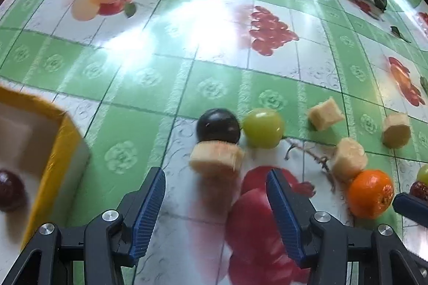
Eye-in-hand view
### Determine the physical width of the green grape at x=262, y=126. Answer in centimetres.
Roughly 2.8 centimetres.

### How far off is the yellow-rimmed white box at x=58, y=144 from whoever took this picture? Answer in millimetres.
Looks like 96 millimetres.

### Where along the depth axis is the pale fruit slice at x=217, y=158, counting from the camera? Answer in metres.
The depth is 0.121 metres.

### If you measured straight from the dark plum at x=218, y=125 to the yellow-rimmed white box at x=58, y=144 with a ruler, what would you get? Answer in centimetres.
Roughly 9.3 centimetres in a straight line.

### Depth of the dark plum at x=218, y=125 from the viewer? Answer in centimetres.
It's roughly 13.7 centimetres from the lens.

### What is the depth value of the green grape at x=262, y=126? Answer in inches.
It's 5.5 inches away.

